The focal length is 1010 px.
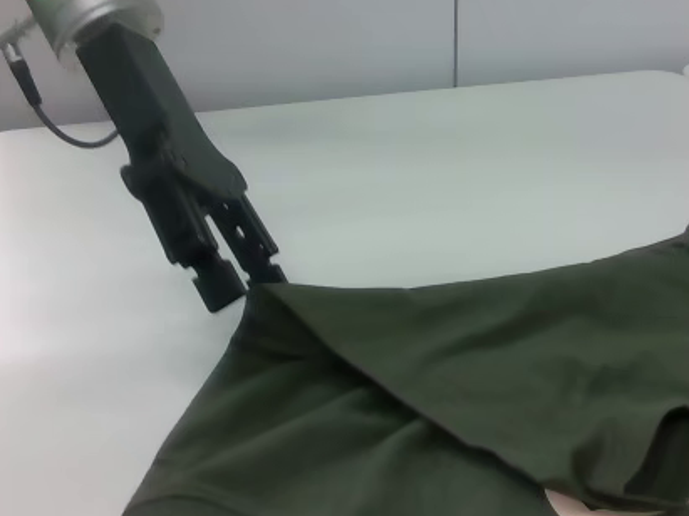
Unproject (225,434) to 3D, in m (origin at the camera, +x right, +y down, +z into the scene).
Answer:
(-0.052, 0.078, 0.453)

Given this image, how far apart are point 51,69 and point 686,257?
0.513m

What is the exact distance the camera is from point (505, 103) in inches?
32.70

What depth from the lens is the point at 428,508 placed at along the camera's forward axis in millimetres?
411

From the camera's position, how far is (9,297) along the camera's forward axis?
0.580 m

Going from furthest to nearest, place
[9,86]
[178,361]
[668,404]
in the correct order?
[9,86] > [178,361] > [668,404]

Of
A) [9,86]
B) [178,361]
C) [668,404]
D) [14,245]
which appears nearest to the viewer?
[668,404]

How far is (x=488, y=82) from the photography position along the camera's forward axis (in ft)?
2.891

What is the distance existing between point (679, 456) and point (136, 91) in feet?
0.961

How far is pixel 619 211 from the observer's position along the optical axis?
25.36 inches

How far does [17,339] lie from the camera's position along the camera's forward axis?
0.542 metres

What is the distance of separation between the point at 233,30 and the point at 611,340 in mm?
447

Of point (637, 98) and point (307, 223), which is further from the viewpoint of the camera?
point (637, 98)

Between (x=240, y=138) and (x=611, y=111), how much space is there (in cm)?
29.4

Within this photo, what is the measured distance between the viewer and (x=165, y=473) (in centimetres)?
43.0

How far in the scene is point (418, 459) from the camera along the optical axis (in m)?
0.436

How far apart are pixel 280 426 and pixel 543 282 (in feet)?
0.556

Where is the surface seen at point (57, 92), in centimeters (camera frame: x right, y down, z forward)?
(-23.0, -13.3, 82.4)

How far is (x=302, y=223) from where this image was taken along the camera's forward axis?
64.7 centimetres

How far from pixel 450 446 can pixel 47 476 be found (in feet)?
0.568

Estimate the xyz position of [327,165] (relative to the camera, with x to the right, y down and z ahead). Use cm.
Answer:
(-1.2, -6.7, 73.1)

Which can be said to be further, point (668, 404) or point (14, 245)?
point (14, 245)

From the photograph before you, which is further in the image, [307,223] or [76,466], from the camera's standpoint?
[307,223]
